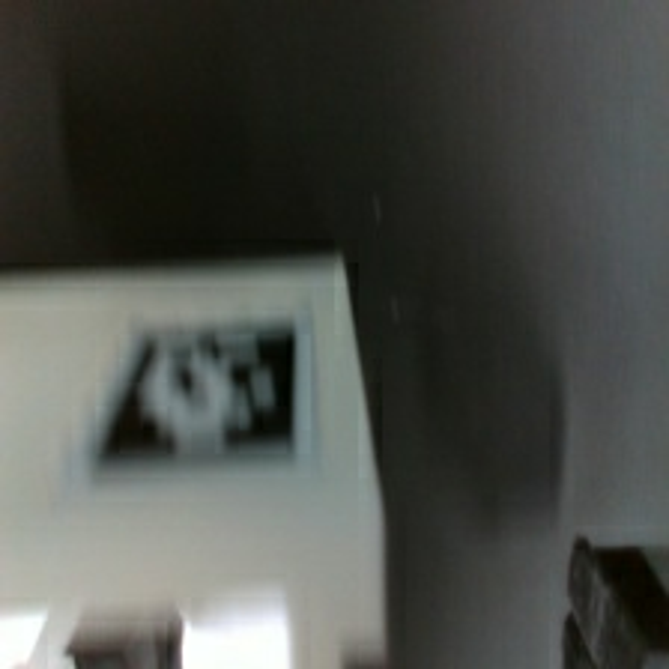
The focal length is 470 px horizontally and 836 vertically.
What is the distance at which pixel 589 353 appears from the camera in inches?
3.46

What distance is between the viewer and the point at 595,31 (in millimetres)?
77

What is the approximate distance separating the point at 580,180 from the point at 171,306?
0.069 metres

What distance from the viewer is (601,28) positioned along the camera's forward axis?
77mm

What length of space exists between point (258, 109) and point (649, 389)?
7.8 centimetres

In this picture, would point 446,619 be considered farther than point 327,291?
Yes

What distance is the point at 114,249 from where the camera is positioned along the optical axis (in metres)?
0.079

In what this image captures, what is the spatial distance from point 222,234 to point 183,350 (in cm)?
1.9

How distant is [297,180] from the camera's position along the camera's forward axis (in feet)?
0.258

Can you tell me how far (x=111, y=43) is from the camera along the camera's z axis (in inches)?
2.88

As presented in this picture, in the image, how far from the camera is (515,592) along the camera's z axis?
9.6 centimetres

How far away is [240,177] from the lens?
7.8cm

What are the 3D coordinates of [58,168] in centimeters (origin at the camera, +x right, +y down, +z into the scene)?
(-4.5, -1.4, 7.6)

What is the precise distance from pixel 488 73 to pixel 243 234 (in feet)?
0.142

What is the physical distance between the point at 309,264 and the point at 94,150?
0.117ft

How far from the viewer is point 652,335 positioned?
0.088 meters

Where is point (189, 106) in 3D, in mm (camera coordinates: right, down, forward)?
(-24, -20, 75)

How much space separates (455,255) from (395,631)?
4.5cm

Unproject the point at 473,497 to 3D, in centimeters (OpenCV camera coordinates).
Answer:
(2.6, 1.8, 9.2)
